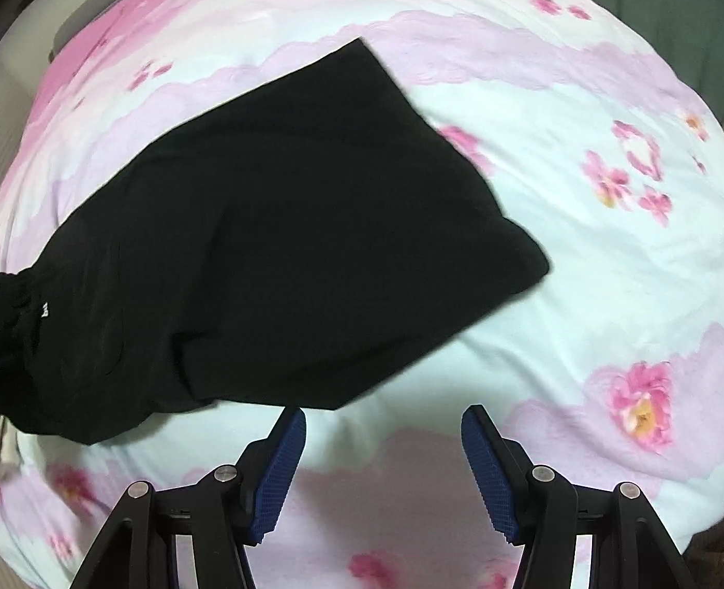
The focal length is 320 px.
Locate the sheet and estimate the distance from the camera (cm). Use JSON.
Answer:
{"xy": [611, 290], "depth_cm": 16.7}

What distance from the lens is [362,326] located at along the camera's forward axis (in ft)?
0.524

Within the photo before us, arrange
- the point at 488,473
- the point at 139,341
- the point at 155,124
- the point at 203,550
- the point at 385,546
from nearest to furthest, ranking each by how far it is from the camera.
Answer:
the point at 203,550 → the point at 488,473 → the point at 385,546 → the point at 139,341 → the point at 155,124

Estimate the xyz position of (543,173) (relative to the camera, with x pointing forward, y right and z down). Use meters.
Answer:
(0.201, 0.133, -0.095)

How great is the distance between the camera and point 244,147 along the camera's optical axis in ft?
0.668

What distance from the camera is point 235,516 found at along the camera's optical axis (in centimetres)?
5.9

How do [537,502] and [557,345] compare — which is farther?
[557,345]

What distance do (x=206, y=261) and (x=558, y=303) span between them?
0.214 m

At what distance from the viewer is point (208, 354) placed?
16.5 centimetres

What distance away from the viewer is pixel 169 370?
16.1cm

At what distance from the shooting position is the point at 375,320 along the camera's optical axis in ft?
0.523

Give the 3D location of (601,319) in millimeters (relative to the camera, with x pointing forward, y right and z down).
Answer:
(163, 152, 12)

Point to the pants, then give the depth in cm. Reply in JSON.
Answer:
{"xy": [285, 238], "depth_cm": 17.5}

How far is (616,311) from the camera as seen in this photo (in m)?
0.163

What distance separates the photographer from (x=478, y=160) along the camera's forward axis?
0.690 ft

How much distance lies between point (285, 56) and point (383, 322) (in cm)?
29.3

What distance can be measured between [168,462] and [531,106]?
1.325ft

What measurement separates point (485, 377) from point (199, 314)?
0.549 feet

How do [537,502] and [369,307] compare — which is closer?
[537,502]
